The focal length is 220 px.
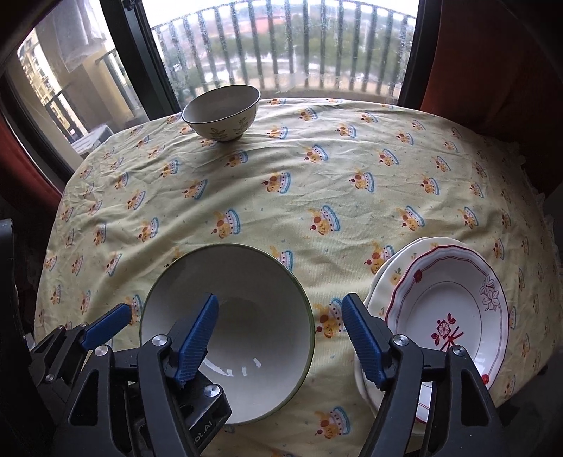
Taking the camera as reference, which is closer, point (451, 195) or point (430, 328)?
point (430, 328)

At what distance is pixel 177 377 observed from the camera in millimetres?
61

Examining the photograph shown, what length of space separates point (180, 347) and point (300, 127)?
0.362m

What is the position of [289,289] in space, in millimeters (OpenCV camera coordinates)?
(6, 32, 140)

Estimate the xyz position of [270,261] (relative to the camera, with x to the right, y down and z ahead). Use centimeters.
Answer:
(-0.7, 1.4, 14.6)

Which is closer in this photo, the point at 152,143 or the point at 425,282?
the point at 425,282

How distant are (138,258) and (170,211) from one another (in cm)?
7.9

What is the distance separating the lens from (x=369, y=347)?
77 mm

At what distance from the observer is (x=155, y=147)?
0.353 m

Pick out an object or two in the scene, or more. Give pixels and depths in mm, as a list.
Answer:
- big bowl (243,298): 162 mm
- plates (447,316): 166 mm

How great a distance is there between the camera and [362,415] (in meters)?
0.153

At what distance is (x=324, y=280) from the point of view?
0.221m

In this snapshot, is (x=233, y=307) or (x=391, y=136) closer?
(x=233, y=307)

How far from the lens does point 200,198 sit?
27.6 cm

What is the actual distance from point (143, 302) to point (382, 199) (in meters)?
0.332

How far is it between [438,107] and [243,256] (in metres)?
0.579

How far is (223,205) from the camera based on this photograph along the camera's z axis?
10.60 inches

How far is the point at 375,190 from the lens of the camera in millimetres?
267
